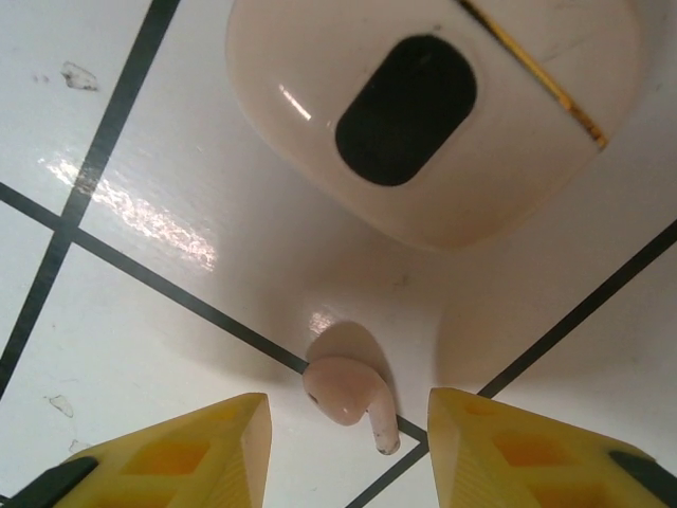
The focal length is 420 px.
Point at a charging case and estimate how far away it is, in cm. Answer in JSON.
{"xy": [424, 111], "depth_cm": 5.2}
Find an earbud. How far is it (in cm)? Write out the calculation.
Position in the image: (346, 388)
Edges: (342, 423), (376, 372)
Apparent size = sqrt((376 - 342)**2 + (423 - 372)**2) = 61 px
Physical size ~ 1.4 cm
Depth = focal length * physical size / apparent size = 420 * 1.4 / 61 = 9.6 cm
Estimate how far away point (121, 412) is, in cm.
10.9
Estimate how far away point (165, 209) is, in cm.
8.4
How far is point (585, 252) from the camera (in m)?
0.084
